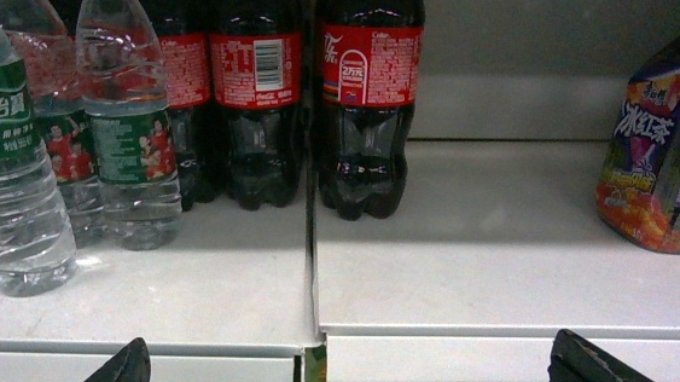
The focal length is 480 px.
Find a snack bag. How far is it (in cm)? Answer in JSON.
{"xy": [638, 189], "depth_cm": 38.3}
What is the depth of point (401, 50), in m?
0.362
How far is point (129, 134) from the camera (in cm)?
35.0
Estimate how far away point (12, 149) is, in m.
0.296
